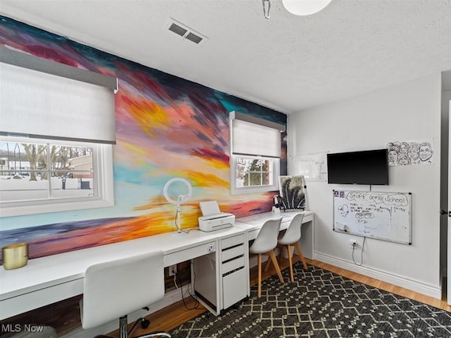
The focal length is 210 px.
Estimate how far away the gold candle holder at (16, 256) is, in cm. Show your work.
Opposite edges: (15, 243), (15, 269)
Real size ≈ 16.1 cm
Apparent size = 269 - 243 = 26 px
Depth = focal length × real size / apparent size = 210 × 16.1 / 26 = 130.0 cm
